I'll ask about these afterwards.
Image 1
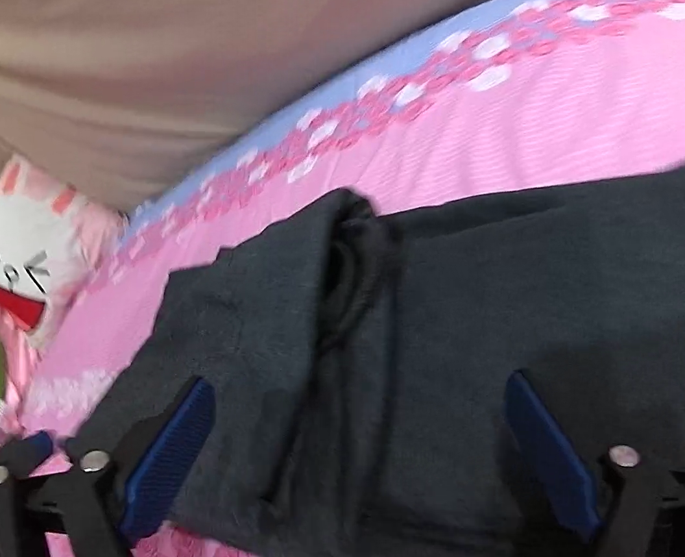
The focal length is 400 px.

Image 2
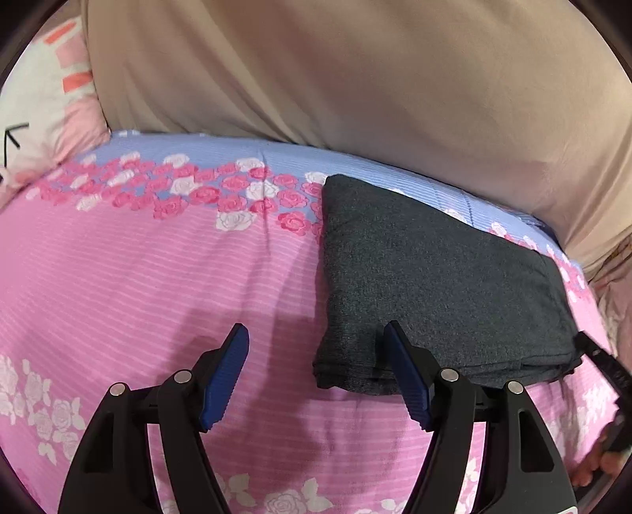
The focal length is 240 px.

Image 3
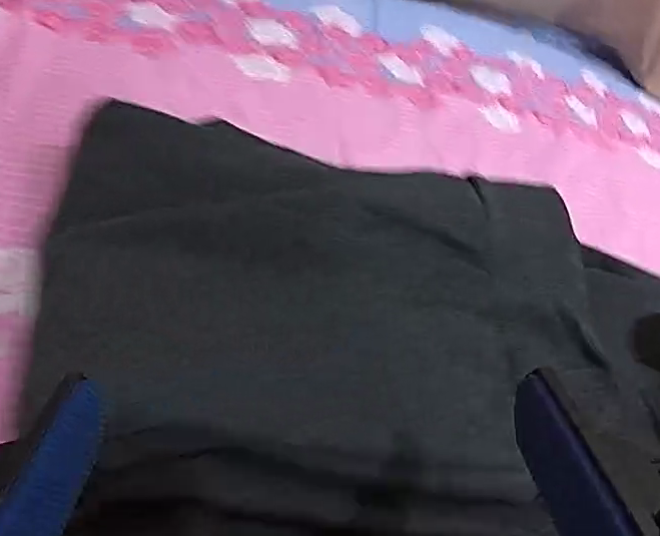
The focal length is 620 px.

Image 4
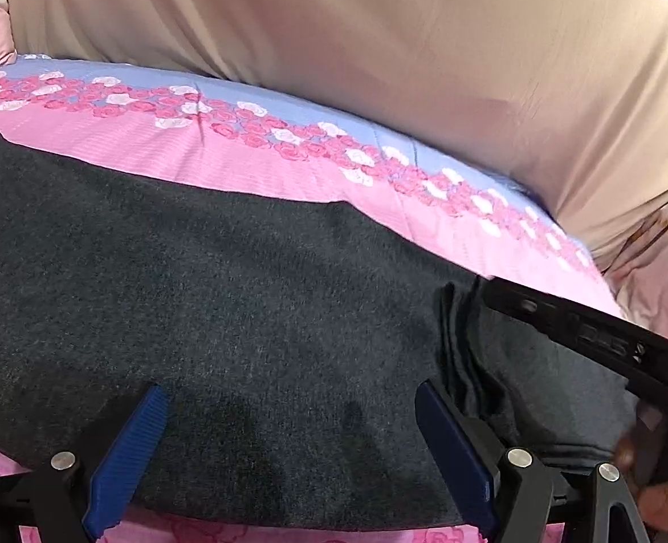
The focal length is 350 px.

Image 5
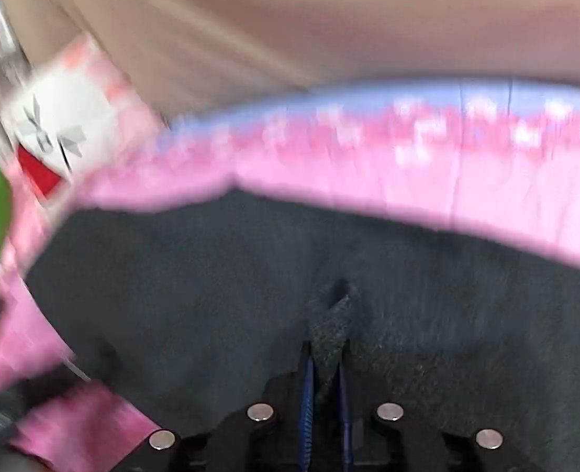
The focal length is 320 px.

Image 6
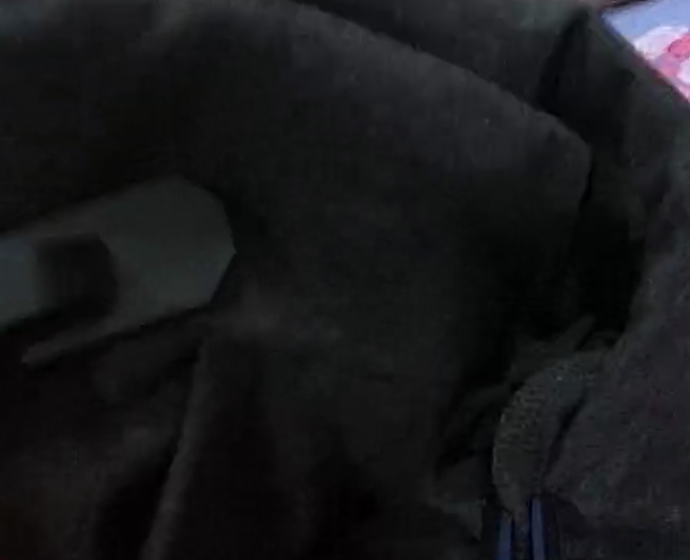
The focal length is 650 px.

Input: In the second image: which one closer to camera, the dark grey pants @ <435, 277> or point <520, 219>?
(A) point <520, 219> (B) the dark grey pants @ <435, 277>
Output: B
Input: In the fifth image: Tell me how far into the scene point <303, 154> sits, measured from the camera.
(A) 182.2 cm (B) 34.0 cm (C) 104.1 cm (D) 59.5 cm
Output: B
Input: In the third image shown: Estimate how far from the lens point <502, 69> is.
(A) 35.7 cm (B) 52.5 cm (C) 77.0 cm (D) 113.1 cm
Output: B
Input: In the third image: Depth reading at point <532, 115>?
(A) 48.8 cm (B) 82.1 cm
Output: A
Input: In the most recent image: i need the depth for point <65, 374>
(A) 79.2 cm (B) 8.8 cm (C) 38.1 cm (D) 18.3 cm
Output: B
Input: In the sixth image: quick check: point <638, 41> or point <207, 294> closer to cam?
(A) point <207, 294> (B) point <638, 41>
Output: A
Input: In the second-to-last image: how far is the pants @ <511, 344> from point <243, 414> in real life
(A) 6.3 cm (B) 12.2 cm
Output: B
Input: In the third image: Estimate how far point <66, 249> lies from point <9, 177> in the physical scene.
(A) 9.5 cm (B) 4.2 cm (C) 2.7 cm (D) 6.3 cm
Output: D
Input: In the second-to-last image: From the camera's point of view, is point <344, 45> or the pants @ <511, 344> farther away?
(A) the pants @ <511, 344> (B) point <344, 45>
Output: B
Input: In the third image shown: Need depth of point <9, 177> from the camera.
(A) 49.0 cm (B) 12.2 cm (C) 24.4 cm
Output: C
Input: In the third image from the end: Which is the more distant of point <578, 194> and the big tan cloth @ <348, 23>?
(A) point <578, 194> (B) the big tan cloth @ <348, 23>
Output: A
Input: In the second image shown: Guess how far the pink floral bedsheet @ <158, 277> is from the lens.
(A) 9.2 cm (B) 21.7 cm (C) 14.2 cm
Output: C
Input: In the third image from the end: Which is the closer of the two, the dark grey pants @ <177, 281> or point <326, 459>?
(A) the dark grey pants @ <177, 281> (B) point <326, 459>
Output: B
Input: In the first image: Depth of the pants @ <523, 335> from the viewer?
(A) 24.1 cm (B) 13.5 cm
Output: B
